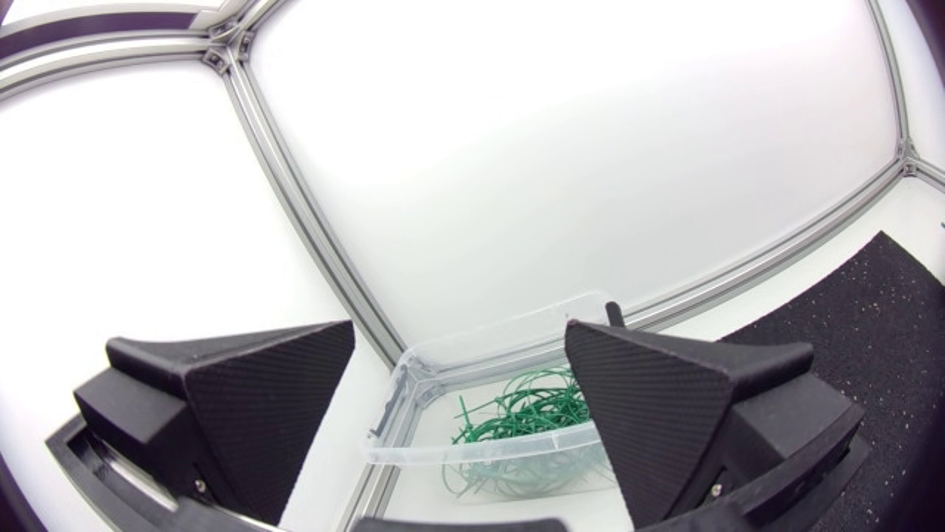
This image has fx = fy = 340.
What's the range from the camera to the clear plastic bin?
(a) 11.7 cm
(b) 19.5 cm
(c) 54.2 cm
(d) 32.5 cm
(c)
